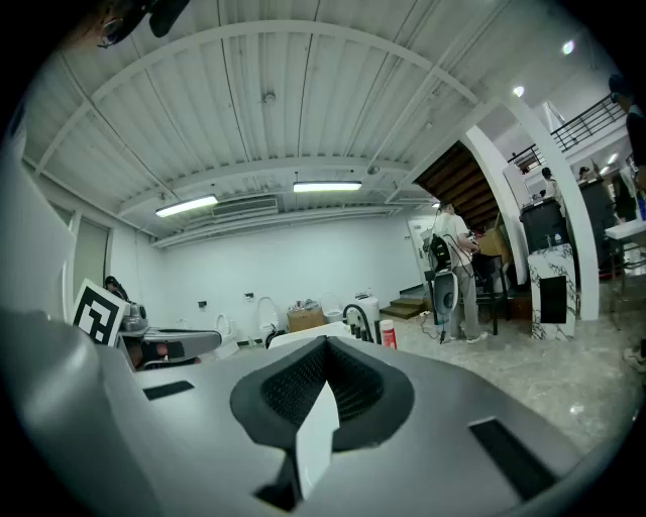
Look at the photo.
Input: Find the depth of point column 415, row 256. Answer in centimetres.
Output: 498.7 centimetres from the camera.
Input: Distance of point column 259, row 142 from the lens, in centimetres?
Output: Maybe 213.8 centimetres.
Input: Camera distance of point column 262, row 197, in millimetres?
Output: About 3384 millimetres from the camera.
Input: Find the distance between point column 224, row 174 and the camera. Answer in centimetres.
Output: About 230.6 centimetres from the camera.
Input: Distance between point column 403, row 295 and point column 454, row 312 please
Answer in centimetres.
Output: Somewhere around 277.1 centimetres.
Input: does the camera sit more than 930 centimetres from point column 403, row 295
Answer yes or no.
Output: no
